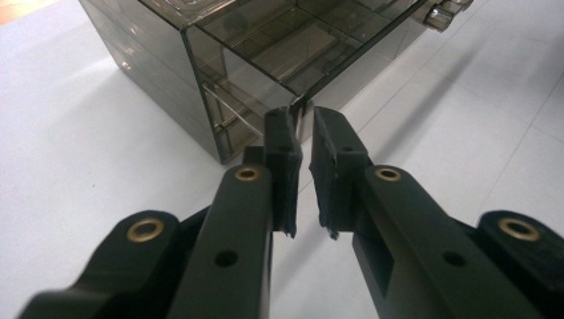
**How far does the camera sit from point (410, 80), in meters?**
0.236

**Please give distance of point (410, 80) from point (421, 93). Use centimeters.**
1.5

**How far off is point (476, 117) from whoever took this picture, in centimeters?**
21.9

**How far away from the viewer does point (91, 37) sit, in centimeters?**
25.3

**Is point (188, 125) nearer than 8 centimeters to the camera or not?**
no

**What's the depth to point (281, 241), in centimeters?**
16.8

